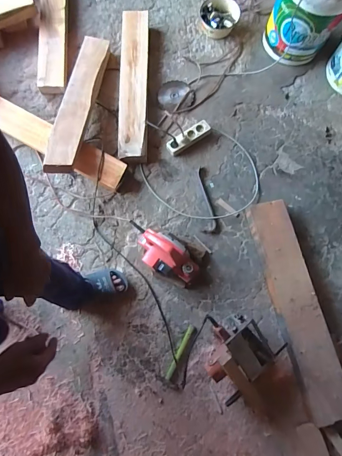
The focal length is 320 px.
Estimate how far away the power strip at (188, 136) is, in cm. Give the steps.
Endpoints: (168, 151), (209, 124)
Physical size ≈ 21.3 cm
Size in the image = sqrt((209 - 168)^2 + (151 - 124)^2) = 49 px
Depth = focal length * physical size / size in the image = 320 * 21.3 / 49 = 139.1 cm
